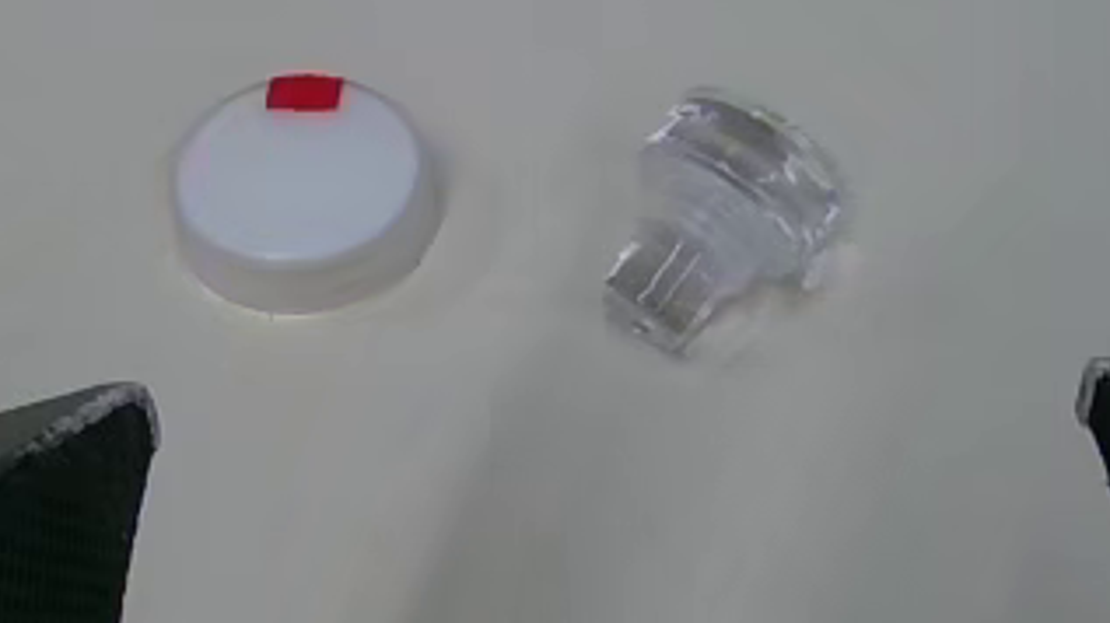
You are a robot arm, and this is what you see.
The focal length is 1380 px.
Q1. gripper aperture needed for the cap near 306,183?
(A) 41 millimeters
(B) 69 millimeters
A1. (A)

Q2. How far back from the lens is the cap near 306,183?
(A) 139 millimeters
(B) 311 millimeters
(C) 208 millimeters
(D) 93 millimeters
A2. (C)

